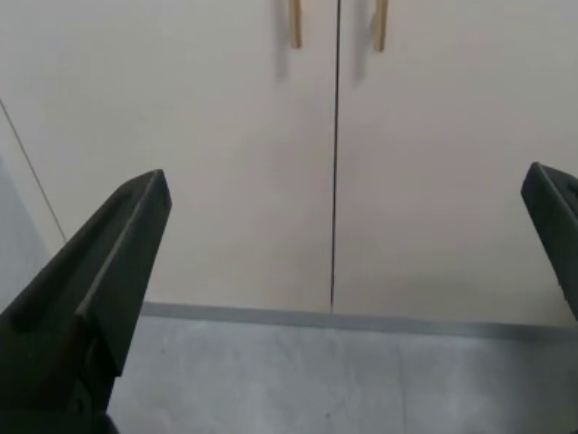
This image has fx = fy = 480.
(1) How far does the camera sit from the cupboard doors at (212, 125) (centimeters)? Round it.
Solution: Looks like 55 centimeters.
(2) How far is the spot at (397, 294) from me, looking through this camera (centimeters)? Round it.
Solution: I'd estimate 71 centimeters.
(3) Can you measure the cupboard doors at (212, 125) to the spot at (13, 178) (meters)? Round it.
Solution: It's about 0.29 meters.
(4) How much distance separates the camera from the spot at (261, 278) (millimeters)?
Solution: Looks like 714 millimeters.
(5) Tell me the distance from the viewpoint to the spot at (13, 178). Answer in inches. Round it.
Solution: Somewhere near 25 inches.
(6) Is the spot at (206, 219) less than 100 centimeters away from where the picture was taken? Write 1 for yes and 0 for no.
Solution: 1
